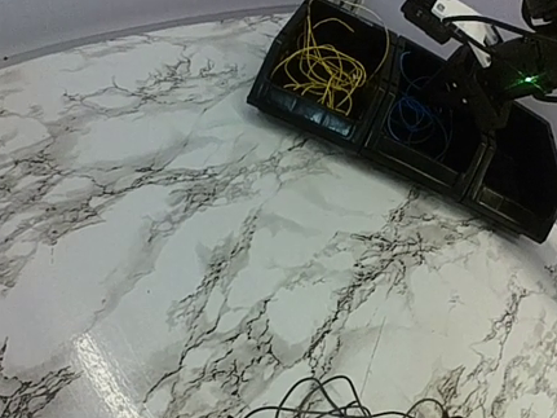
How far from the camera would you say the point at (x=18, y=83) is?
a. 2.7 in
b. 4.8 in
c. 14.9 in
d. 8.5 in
c
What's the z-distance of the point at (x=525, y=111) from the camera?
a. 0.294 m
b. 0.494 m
b
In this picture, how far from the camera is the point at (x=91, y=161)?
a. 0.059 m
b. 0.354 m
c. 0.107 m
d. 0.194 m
b
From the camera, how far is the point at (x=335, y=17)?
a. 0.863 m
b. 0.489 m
b
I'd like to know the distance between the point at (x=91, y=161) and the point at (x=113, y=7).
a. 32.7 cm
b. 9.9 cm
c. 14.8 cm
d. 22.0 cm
d
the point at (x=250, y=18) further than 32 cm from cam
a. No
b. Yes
b
